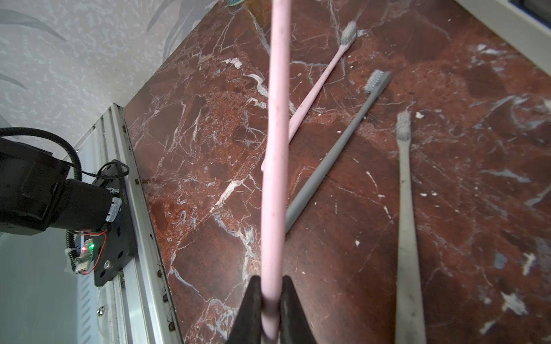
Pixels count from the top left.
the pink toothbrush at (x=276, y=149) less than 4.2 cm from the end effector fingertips no
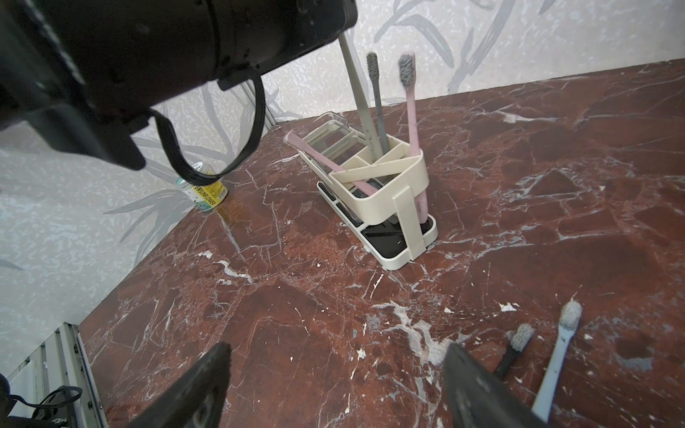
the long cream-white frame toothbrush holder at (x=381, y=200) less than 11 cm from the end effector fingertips no
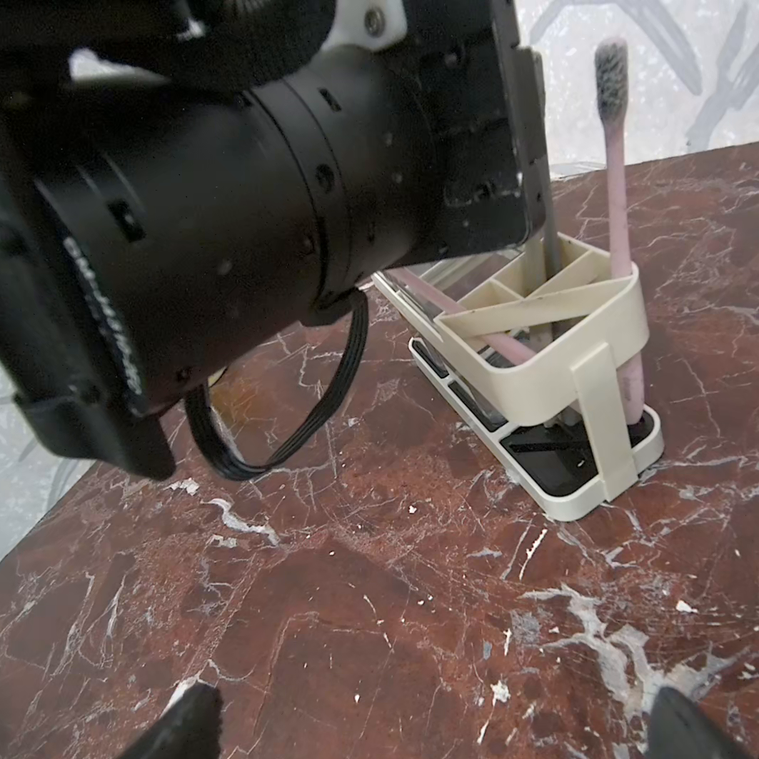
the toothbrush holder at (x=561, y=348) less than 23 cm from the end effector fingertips yes
